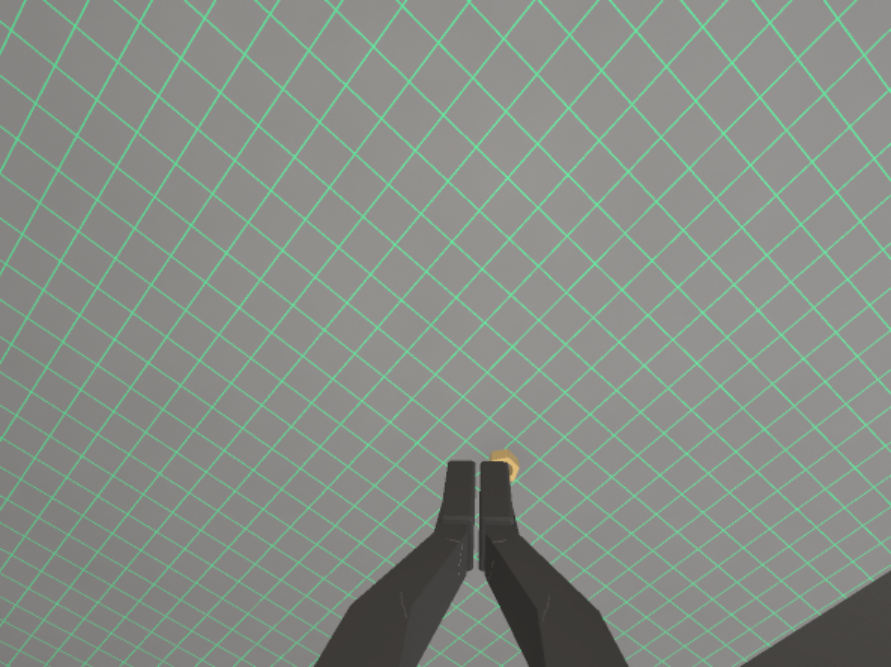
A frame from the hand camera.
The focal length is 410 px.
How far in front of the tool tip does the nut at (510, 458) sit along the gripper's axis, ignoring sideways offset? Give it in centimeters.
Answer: 7.6
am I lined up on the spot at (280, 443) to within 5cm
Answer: no
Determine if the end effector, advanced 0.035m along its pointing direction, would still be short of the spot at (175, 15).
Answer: yes
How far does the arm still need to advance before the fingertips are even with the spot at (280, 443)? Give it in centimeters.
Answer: 8.3
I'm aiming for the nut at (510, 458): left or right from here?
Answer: right
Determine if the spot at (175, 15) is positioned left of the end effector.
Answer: yes
